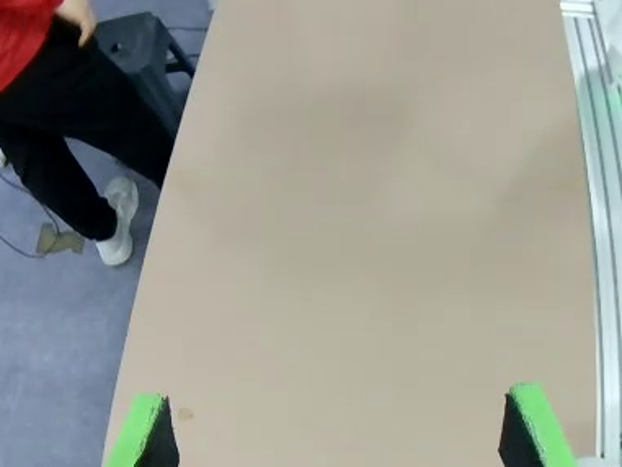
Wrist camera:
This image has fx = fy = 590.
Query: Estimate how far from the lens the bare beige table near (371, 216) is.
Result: 777 millimetres.
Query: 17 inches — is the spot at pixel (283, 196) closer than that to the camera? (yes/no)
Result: No.
